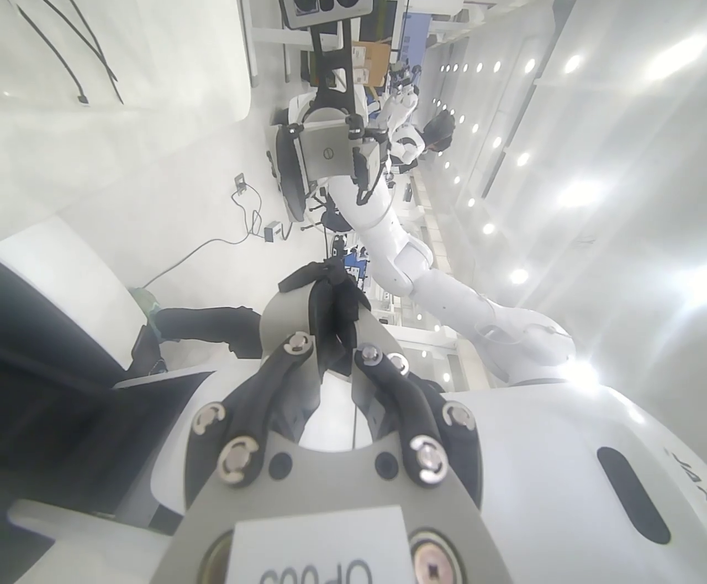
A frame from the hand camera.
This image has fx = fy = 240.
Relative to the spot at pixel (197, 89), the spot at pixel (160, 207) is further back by 0.78 m.
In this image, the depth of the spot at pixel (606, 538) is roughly 0.21 m.
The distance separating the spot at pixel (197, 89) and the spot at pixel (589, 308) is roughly 5.08 m.
